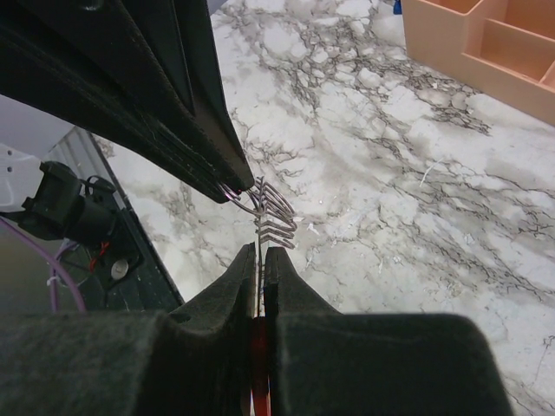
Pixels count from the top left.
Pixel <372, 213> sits 0.368 m from the camera.
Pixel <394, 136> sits 0.395 m from the camera.
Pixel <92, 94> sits 0.088 m from the camera.
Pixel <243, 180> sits 0.123 m from the camera.
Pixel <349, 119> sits 0.429 m from the camera.
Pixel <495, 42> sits 0.348 m from the camera.
